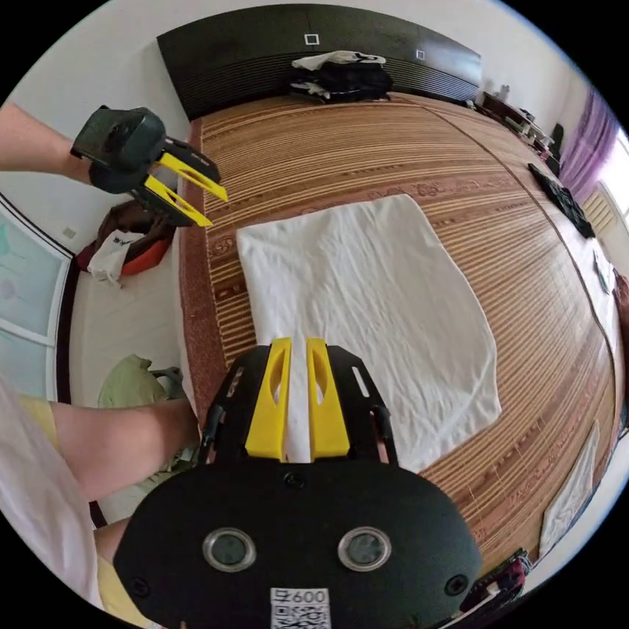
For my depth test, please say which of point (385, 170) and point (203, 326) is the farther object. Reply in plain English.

Point (385, 170) lies farther out.

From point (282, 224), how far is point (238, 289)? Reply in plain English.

Straight line: 13.1 cm.

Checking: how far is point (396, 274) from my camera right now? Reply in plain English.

Maybe 29.1 cm.

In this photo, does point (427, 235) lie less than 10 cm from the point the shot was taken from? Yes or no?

no

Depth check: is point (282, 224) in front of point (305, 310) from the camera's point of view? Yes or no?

no

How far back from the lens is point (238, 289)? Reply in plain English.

That's 29.2 cm.

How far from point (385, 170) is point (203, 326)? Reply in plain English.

Roughly 48.4 cm.

